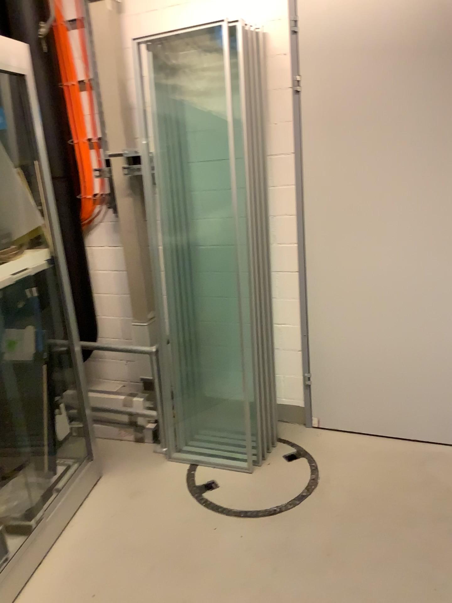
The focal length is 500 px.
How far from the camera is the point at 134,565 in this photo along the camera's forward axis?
196cm

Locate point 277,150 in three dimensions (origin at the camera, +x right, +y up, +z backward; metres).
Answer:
(0.26, 0.70, -2.43)

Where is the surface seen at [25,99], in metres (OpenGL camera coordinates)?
(-1.00, 0.99, -2.53)

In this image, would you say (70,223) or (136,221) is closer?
(136,221)

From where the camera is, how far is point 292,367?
2768mm

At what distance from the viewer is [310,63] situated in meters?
2.27

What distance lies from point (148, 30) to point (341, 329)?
1691 mm

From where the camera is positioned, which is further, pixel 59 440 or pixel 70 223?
pixel 70 223

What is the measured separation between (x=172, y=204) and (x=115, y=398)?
1226 millimetres

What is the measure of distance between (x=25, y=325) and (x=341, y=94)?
5.79ft

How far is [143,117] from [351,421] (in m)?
1.89

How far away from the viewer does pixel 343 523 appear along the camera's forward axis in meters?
2.06

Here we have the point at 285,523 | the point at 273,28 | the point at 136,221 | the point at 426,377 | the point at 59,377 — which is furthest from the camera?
the point at 59,377

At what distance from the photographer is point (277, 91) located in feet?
7.77

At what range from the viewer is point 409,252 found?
7.68 ft

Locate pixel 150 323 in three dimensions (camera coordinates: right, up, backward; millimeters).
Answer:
(-392, -147, -2650)

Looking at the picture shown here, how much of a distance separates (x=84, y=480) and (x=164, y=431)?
17.9 inches

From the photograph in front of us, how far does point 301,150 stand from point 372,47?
0.52m

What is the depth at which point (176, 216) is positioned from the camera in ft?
8.82

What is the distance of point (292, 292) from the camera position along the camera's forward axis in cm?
266

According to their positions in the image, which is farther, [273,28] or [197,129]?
[197,129]

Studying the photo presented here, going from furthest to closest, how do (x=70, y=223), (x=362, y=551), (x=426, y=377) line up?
(x=70, y=223), (x=426, y=377), (x=362, y=551)

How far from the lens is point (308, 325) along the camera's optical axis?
8.69 ft
